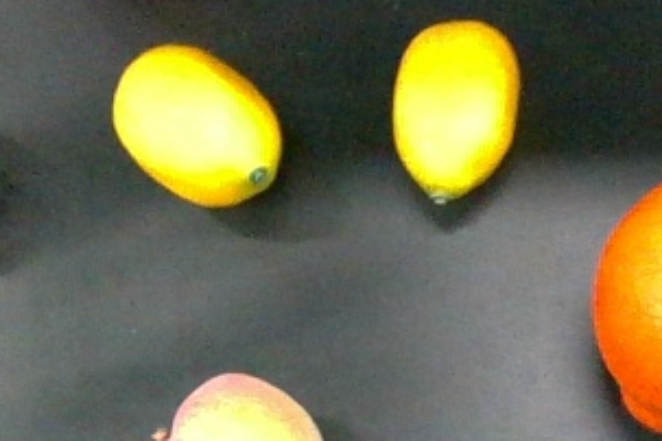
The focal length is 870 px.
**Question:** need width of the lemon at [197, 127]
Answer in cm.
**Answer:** 7.9cm

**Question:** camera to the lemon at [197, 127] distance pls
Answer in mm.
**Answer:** 369mm

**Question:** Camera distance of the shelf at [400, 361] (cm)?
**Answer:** 38.2cm

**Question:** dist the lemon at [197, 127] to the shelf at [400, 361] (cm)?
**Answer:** 13.2cm

